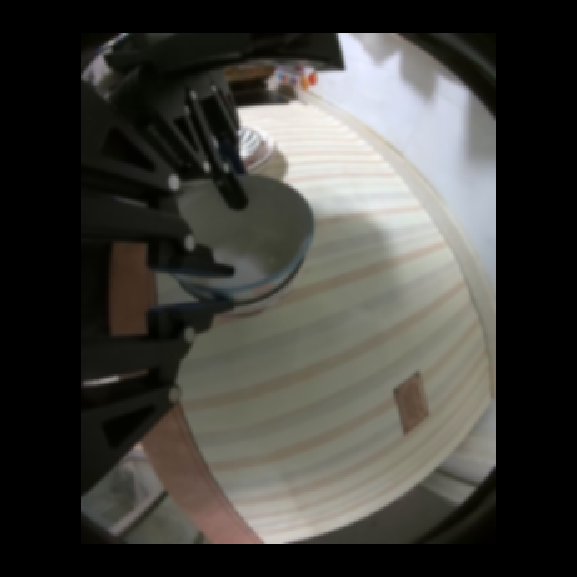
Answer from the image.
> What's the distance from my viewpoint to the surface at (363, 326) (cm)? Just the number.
20.6
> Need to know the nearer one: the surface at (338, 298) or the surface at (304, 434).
surface at (304, 434)
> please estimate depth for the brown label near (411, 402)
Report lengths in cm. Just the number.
17.4
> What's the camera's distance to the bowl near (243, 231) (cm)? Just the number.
17.5
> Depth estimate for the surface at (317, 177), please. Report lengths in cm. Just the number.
28.8
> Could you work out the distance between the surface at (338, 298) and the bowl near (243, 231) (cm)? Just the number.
12.6
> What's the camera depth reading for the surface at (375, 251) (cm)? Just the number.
24.3
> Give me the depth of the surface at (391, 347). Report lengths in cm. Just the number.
19.8
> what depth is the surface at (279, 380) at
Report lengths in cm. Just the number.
18.3
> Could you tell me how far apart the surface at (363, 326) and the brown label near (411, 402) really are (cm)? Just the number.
12.3
